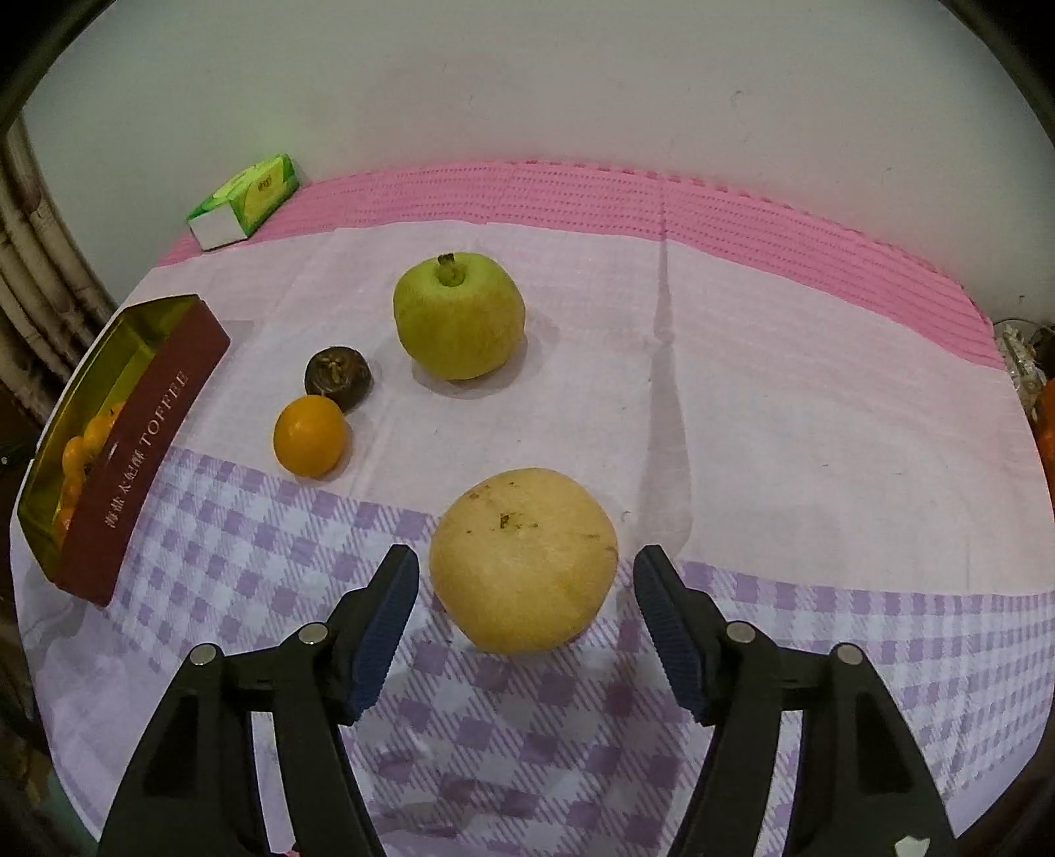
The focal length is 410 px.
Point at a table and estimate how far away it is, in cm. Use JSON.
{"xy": [757, 409], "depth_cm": 19.5}
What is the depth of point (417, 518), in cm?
17.0
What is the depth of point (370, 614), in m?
0.082
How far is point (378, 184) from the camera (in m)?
0.366
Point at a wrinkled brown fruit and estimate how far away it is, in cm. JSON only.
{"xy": [338, 377], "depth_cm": 19.6}
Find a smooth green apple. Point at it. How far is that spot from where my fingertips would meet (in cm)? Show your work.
Where the fingertips would meet: pixel (528, 559), depth: about 12.9 cm
Smooth green apple: pixel (459, 320), depth: about 16.9 cm
Forward = object depth - fingertip depth = 16.9 - 12.9 = 4.0 cm
Right of the fingertips: about -3.0 cm
Down from the fingertips: about -9.1 cm
Straight-line distance = sqrt(forward^2 + right^2 + down^2) = sqrt(4.0^2 + (-3.0)^2 + (-9.1)^2) = 10.4 cm
